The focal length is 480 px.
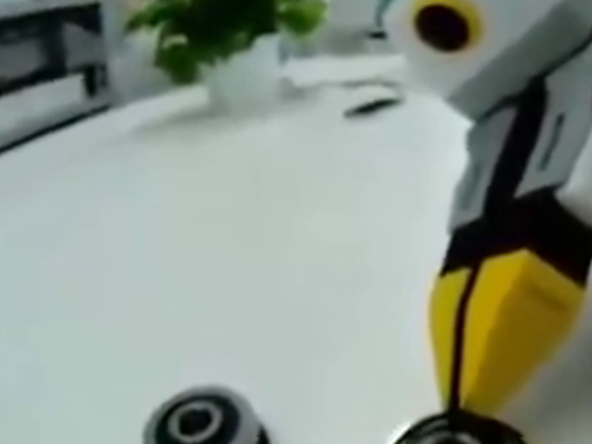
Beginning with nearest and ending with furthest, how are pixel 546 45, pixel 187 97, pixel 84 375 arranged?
pixel 546 45
pixel 84 375
pixel 187 97

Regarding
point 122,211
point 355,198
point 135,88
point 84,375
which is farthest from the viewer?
point 135,88

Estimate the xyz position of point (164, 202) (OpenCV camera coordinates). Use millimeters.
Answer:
(-122, -17, 426)

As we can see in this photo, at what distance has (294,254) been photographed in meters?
0.29

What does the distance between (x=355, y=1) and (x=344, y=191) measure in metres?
5.13

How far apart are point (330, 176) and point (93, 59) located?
114.41 inches

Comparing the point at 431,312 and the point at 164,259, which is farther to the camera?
the point at 164,259

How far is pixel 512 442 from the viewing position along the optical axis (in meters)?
0.12

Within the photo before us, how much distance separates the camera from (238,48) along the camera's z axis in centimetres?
77.2

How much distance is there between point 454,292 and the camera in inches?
5.91

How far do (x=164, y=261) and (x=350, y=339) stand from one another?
15.8 cm

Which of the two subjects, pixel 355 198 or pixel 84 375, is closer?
pixel 84 375

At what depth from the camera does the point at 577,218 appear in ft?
0.40

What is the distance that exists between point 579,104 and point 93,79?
3008 millimetres

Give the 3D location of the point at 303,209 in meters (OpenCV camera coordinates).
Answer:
(0.006, -0.009, 0.360)

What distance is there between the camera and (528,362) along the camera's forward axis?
0.12m

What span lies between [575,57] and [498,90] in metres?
0.04

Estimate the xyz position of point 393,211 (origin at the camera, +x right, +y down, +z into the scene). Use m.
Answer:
(0.069, -0.007, 0.331)

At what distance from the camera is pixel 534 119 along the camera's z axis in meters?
0.16

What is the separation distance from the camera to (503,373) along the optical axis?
12.1 centimetres

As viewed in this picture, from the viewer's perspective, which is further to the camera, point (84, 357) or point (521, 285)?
point (84, 357)

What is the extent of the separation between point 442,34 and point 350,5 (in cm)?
530.9

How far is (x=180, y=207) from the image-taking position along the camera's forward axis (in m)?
0.41
